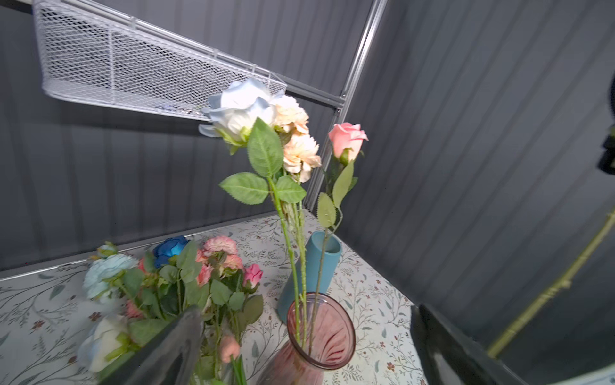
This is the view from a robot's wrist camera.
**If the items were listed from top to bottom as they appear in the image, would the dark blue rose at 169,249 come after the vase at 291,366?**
no

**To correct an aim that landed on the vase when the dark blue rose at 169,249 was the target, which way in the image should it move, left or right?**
left

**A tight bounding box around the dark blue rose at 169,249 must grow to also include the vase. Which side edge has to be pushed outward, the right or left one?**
right

